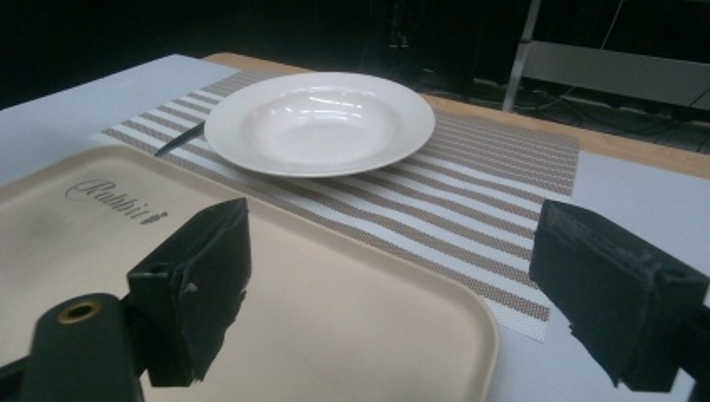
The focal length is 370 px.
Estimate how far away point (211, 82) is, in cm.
49.9
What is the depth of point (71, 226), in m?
0.272
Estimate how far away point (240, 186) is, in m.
0.313
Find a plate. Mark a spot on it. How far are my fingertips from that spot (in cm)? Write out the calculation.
Where the fingertips would meet: at (383, 222), depth ≈ 11.2 cm
Plate: at (318, 121), depth ≈ 39.3 cm
Ahead = object depth − fingertip depth = 39.3 − 11.2 = 28.1 cm
Right of the fingertips ≈ -4.7 cm
Down from the fingertips ≈ -9.2 cm
Straight-line distance = √(ahead² + right² + down²) = √(28.1² + (-4.7)² + (-9.2)²) = 29.9 cm
